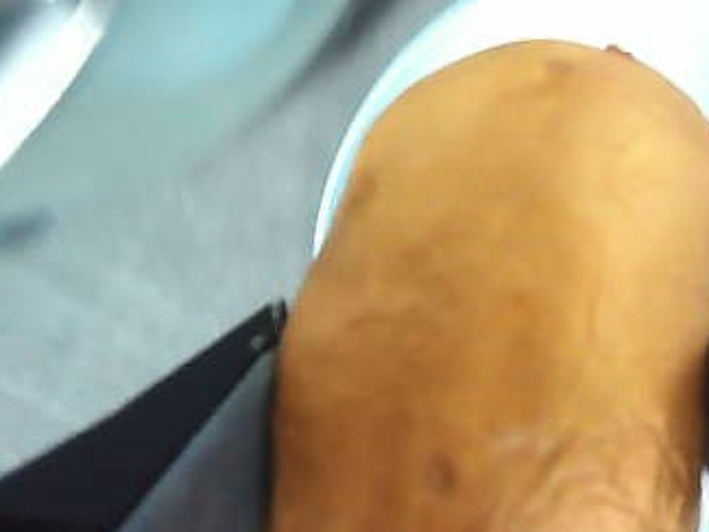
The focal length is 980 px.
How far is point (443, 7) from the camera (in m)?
0.29
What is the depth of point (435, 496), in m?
0.10
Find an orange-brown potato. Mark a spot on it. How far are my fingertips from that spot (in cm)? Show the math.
Where the fingertips would meet: at (494, 326), depth ≈ 13.4 cm
Orange-brown potato: at (489, 417), depth ≈ 10.1 cm
Forward = object depth − fingertip depth = 10.1 − 13.4 = -3.3 cm
Right of the fingertips ≈ 0.0 cm
Down from the fingertips ≈ 0.3 cm
Distance = √(forward² + right² + down²) = √((-3.3)² + 0.0² + 0.3²) = 3.3 cm
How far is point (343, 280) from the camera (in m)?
0.11
